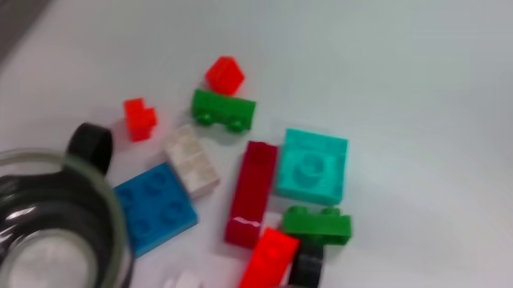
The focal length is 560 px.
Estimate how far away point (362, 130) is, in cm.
29.4
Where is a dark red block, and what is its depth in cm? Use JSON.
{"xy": [255, 177], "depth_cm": 26.2}
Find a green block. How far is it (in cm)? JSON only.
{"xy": [213, 108], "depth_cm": 27.4}
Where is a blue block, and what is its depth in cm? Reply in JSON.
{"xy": [158, 209], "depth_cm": 24.6}
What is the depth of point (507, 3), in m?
0.357
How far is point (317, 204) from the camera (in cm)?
26.8
